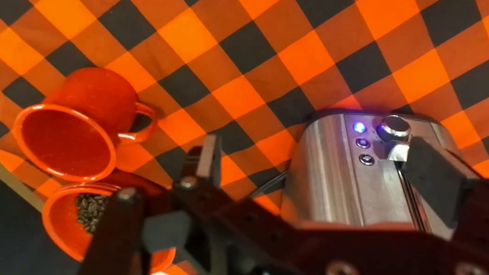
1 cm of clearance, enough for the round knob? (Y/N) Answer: N
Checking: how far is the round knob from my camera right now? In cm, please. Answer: about 28.4 cm
